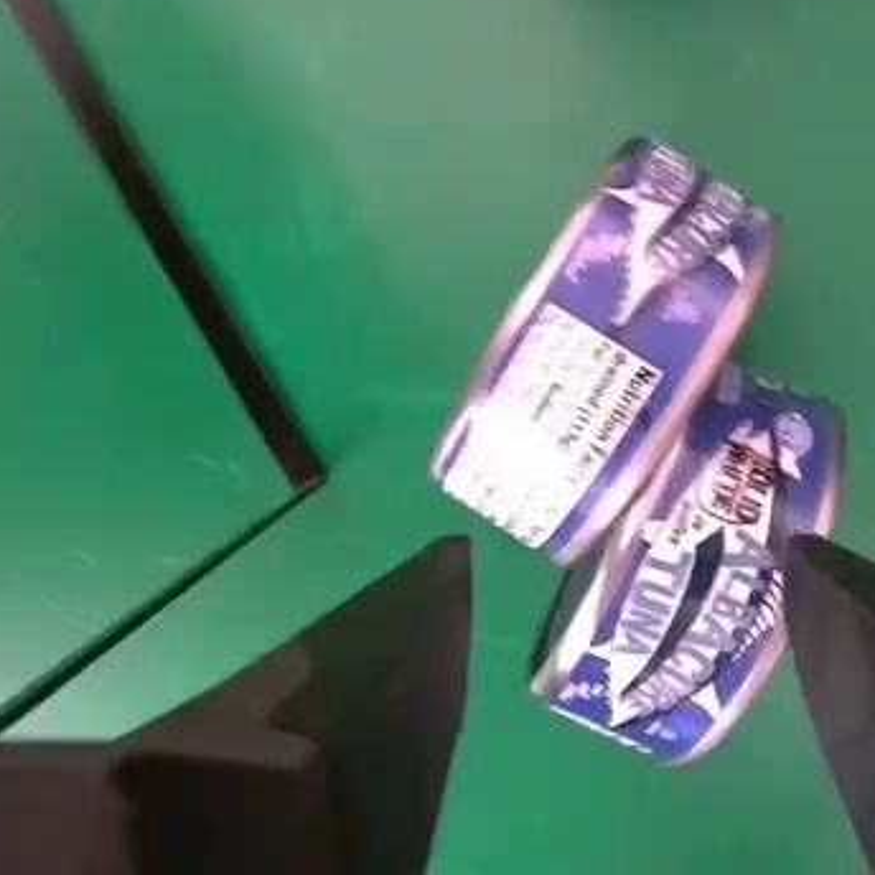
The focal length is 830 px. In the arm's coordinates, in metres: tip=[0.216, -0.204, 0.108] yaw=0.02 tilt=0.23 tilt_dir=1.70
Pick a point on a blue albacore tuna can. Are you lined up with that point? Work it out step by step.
Blue albacore tuna can: at (609, 349)
Going straight down, the gripper lands at: (622, 518)
Gap right in the image: about -0.002 m
Gap up in the image: about 0.029 m
Image right, in the arm's axes = (cos(yaw), sin(yaw)) = (cos(0.02), sin(0.02)) = (1.000, 0.020)
Image up, in the arm's axes = (-sin(yaw), cos(yaw)) = (-0.020, 1.000)
Move = gap right * image right + gap up * image up = -0.002 * (1.000, 0.020) + 0.029 * (-0.020, 1.000) = (-0.003, 0.029) m
Target = tip + move = (0.216, -0.204) + (-0.003, 0.029) = (0.213, -0.175) m
Length of the move = sqrt((-0.003)^2 + 0.029^2) = 0.029 m
Lined up (within 0.02 m)? 0.029 >= 0.02, so no
